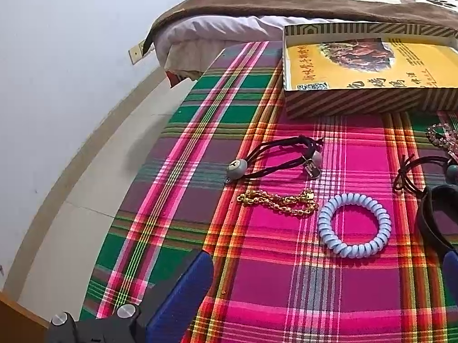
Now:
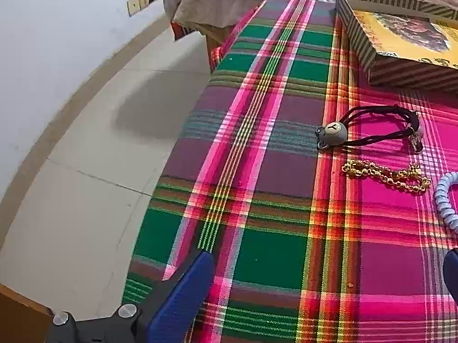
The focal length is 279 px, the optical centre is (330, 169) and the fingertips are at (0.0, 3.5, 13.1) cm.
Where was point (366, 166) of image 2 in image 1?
[259, 195]
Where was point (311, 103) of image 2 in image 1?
[230, 144]
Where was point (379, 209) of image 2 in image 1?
[263, 231]
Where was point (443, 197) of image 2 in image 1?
[324, 219]
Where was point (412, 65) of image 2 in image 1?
[321, 94]
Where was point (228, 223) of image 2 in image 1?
[151, 243]
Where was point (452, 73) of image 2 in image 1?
[367, 93]
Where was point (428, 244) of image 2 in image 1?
[302, 263]
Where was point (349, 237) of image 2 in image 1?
[230, 255]
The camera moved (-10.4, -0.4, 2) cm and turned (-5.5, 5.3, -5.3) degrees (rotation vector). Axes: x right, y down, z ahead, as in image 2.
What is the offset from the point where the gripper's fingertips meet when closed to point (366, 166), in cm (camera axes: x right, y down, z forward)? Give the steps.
In image 1: (259, 195)
Lens distortion: small
Corrected for the turn = (259, 195) rotated by (5.5, -5.3, 5.3) degrees = (230, 160)
Disparity in x = 230 - 366 = -136 px
Pixels from centre = 230 - 330 = -100 px
Depth = (focal length · move right - pixels from centre · move ahead) / disparity = (279 · (-10.4) - (-100) · 2) / (-136) = (-2901.6 - (-200)) / (-136) = -2701.6 / (-136) = 19.9 cm
Right of the camera = (x - centre x) · depth / focal length = (366 - 330) · 19.9 / 279 = 2.6 cm
Down from the camera = (y - centre y) · depth / focal length = (166 - 169) · 19.9 / 279 = -0.2 cm
Offset = (right, down, depth) - fingertips = (2.6, -0.2, 19.9) - (0.0, 3.5, 13.1) = (2.6, -3.7, 6.8) cm
Between the fingers? no
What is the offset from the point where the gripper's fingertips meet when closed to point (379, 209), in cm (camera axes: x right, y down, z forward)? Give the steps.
In image 1: (263, 231)
Lens distortion: small
Corrected for the turn = (263, 231) rotated by (5.5, -5.3, 5.3) degrees = (232, 197)
Disparity in x = 232 - 379 = -147 px
Pixels from centre = 232 - 330 = -98 px
Depth = (focal length · move right - pixels from centre · move ahead) / disparity = (279 · (-10.4) - (-98) · 2) / (-147) = (-2901.6 - (-196)) / (-147) = -2705.6 / (-147) = 18.4 cm
Right of the camera = (x - centre x) · depth / focal length = (379 - 330) · 18.4 / 279 = 3.2 cm
Down from the camera = (y - centre y) · depth / focal length = (209 - 169) · 18.4 / 279 = 2.6 cm
Offset = (right, down, depth) - fingertips = (3.2, 2.6, 18.4) - (0.0, 3.5, 13.1) = (3.2, -0.9, 5.3) cm
Between the fingers? no
